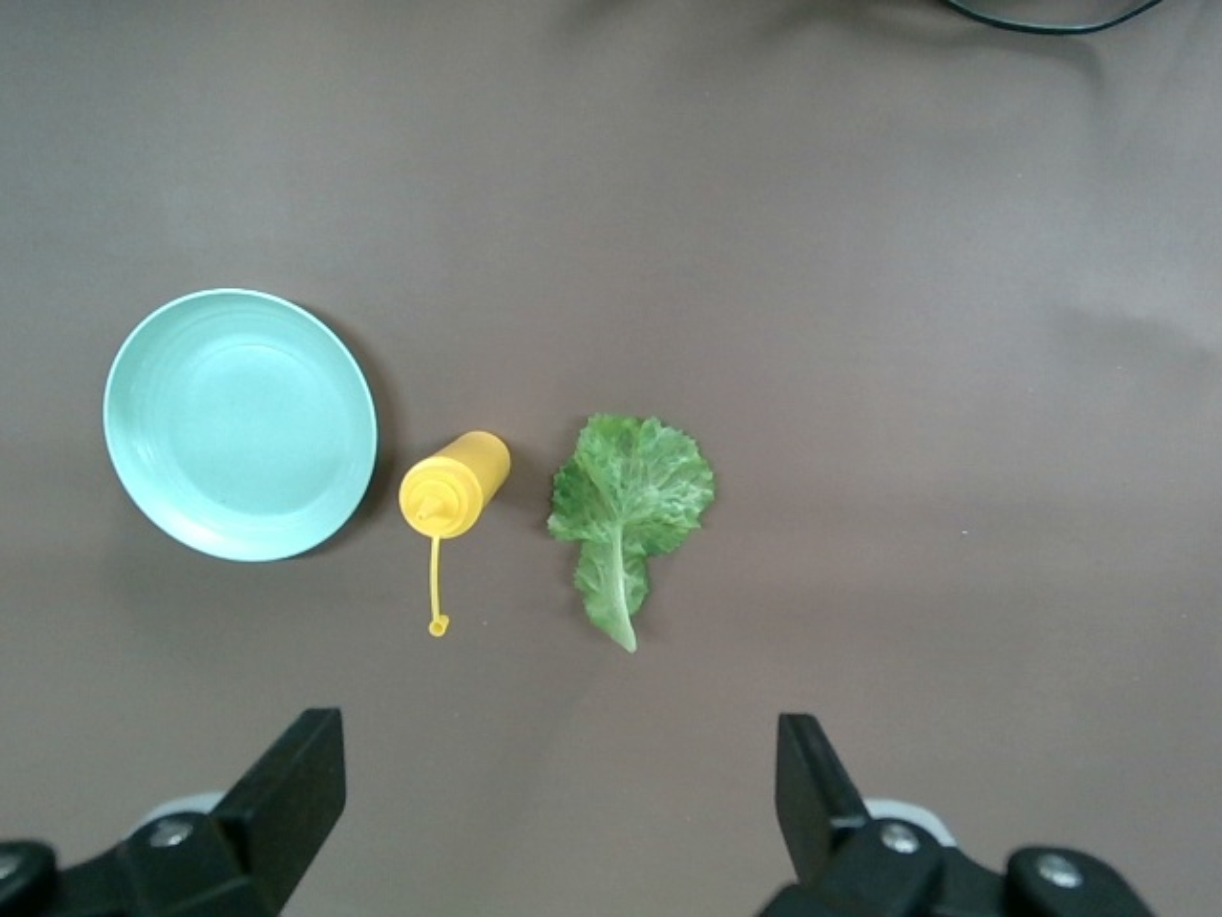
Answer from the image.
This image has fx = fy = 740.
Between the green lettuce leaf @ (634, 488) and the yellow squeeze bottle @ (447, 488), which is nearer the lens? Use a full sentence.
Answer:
Between the yellow squeeze bottle @ (447, 488) and the green lettuce leaf @ (634, 488), the one closer to the camera is the yellow squeeze bottle.
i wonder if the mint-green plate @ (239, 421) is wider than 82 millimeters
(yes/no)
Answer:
Yes.
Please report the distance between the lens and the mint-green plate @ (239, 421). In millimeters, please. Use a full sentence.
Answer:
The photo places the mint-green plate @ (239, 421) at a depth of 554 millimeters.
